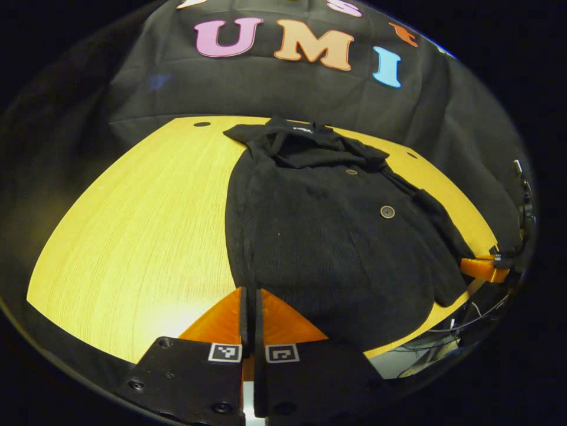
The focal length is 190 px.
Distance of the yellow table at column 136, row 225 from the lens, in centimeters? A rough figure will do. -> 16 cm
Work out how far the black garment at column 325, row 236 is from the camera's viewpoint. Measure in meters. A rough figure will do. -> 0.19 m
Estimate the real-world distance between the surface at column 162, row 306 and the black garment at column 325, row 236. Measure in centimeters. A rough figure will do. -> 17 cm
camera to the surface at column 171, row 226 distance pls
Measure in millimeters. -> 170 mm
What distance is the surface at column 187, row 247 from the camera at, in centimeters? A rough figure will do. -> 16 cm
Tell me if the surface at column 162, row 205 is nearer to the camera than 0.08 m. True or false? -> false
